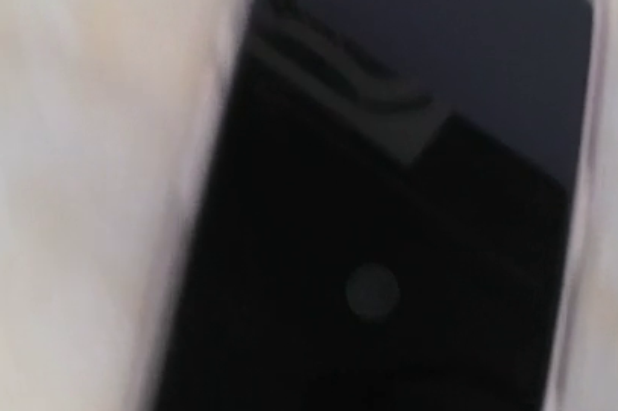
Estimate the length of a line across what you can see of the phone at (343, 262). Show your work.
Physical size ~ 7.0 cm
Edges: (194, 235), (558, 302)
Size in the image = sqrt((558 - 194)**2 + (302 - 235)**2) = 370 px
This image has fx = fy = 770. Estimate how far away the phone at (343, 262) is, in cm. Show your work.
Distance = focal length * physical size / size in the image = 770 * 7.0 / 370 = 14.6 cm
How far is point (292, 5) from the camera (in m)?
0.158
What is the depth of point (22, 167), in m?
0.156
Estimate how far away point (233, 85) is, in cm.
15.5
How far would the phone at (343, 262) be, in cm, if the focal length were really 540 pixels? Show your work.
Distance = focal length * physical size / size in the image = 540 * 7.0 / 370 = 10.2 cm
